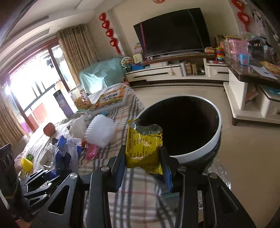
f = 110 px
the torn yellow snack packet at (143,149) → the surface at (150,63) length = 5.8 feet
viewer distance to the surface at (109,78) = 5.8 feet
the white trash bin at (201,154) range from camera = 0.5 feet
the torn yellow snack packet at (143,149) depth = 0.4 feet
